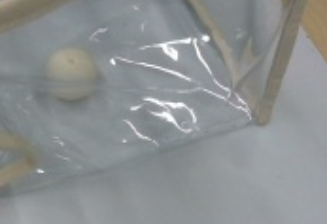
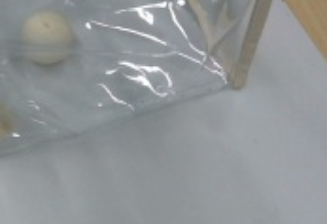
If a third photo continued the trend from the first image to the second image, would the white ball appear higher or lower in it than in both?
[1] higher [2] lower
[1]
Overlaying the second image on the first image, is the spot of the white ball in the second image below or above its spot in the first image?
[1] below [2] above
[2]
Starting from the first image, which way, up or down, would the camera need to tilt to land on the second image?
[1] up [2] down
[2]
